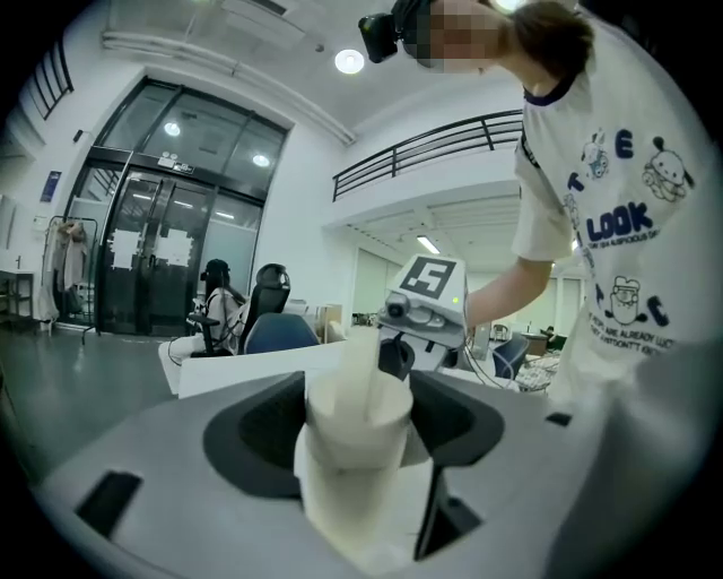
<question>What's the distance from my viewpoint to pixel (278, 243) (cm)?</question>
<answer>278.4 centimeters</answer>
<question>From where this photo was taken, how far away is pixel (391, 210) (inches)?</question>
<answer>100.9 inches</answer>
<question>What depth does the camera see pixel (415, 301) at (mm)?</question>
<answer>179 millimeters</answer>
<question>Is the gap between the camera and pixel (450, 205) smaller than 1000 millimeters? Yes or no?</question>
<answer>No</answer>
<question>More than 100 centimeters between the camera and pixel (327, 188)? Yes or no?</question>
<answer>Yes</answer>
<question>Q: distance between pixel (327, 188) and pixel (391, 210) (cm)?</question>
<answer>178.6 centimeters</answer>
